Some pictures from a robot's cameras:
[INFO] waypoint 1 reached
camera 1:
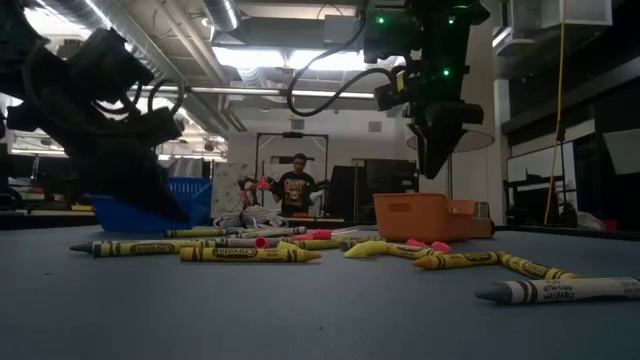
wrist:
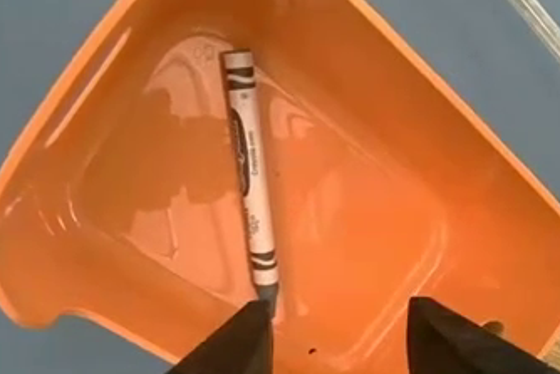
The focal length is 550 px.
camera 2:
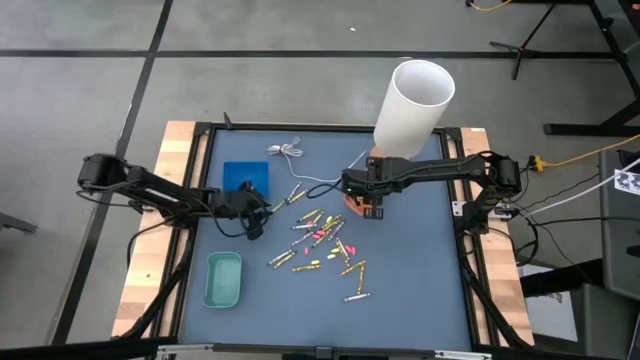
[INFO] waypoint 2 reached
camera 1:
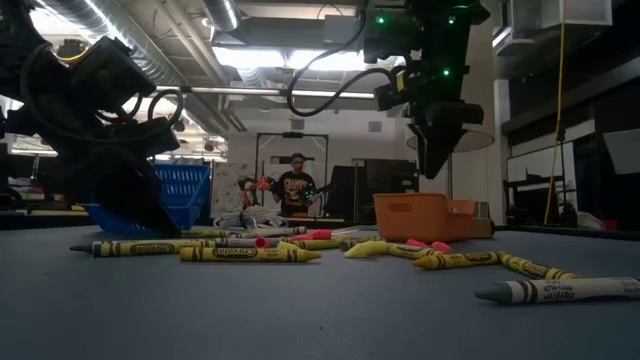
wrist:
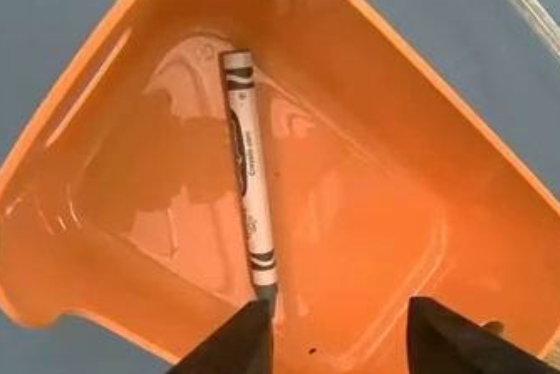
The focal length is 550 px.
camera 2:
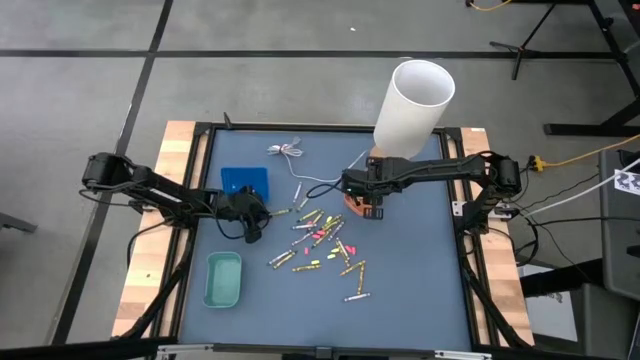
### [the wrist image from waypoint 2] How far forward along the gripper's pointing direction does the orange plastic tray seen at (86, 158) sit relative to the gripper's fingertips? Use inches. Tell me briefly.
2.7 inches.

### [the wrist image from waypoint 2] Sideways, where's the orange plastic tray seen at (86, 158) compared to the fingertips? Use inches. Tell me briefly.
Probably 2.8 inches left.

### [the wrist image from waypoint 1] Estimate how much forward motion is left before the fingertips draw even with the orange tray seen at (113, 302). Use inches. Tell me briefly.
Roughly 1.7 inches.

